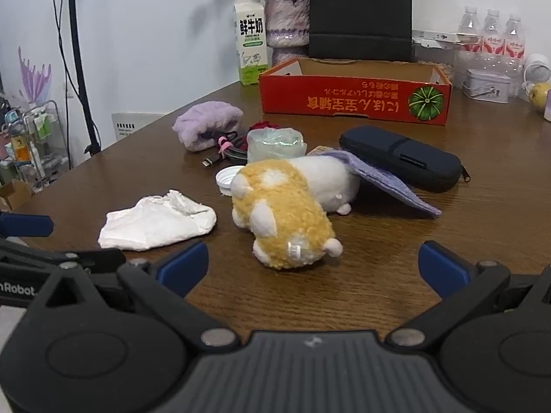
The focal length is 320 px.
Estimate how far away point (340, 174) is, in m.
0.285
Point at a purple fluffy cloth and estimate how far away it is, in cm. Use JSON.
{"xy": [205, 118], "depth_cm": 41.9}
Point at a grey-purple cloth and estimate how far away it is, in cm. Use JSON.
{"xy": [386, 181], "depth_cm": 25.8}
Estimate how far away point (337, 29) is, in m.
0.750
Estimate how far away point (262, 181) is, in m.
0.249
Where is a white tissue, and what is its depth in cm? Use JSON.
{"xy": [172, 218], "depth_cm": 27.8}
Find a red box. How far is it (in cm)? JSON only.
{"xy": [394, 91], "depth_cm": 50.9}
